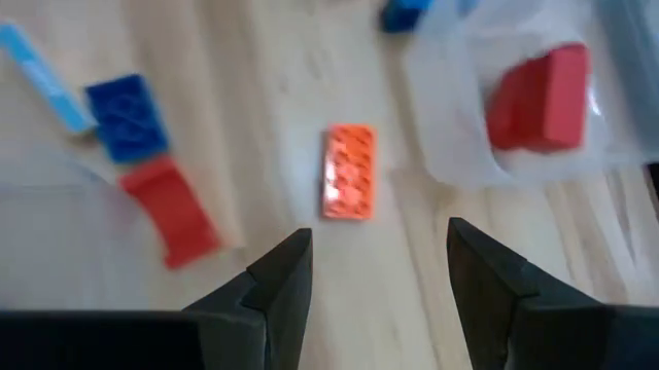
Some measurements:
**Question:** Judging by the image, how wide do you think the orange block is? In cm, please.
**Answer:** 3.6 cm

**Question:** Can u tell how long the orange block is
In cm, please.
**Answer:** 6.5 cm

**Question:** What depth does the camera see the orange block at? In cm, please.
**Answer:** 22.3 cm

